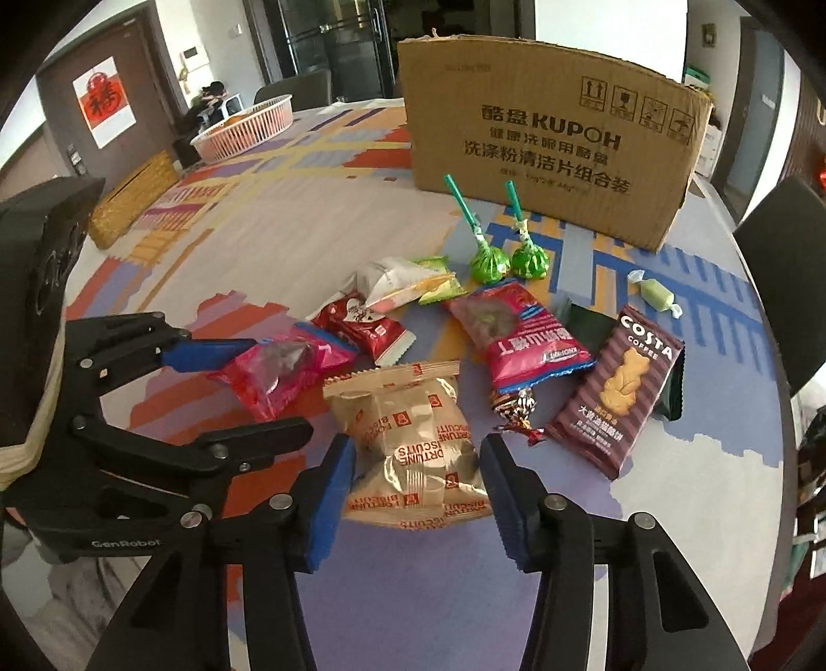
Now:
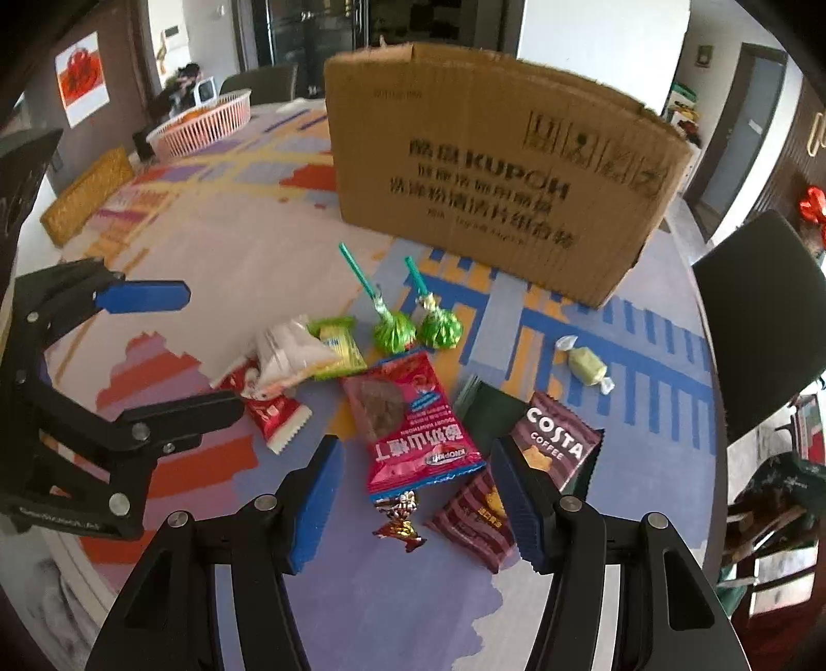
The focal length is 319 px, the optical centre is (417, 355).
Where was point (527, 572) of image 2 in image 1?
[641, 480]
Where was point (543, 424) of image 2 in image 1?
[636, 329]
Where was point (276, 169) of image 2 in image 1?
[336, 155]
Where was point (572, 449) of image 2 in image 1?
[664, 351]
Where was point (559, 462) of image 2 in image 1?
[656, 362]
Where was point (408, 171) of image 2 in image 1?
[481, 134]
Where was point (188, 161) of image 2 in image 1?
[237, 159]
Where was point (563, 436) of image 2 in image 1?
[654, 340]
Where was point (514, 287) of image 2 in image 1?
[583, 235]
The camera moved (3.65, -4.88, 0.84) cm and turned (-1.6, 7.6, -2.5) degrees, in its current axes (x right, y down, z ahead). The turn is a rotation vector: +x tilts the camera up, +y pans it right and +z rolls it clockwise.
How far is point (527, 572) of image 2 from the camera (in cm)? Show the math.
Match in image 1: (641, 480)
Lens distortion: too large to triangulate
Estimated depth ≈ 13.2 cm
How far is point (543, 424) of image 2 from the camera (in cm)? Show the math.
Match in image 1: (636, 329)
Lens distortion: too large to triangulate
Estimated depth ≈ 15.1 cm
